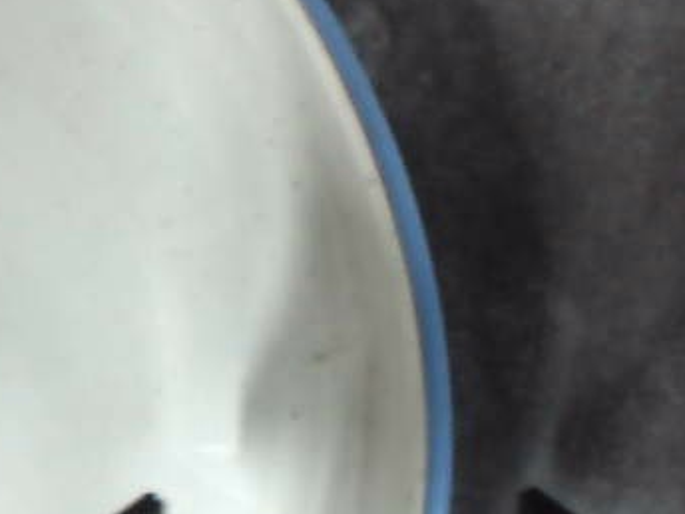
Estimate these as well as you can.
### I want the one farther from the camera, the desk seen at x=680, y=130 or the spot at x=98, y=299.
The spot at x=98, y=299.

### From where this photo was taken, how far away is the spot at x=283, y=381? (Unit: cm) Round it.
Approximately 14 cm.

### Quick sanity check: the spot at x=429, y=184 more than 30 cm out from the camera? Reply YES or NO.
NO.

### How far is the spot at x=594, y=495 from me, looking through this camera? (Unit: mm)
Approximately 133 mm.

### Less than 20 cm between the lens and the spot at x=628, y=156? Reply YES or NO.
YES.

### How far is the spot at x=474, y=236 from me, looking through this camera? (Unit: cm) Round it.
Approximately 14 cm.

